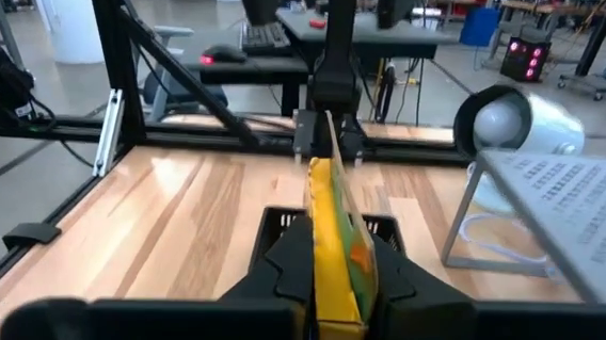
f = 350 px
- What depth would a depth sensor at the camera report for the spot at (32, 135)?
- roughly 25.1 inches
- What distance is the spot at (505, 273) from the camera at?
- roughly 16.5 inches
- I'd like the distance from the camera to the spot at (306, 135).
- roughly 25.5 inches
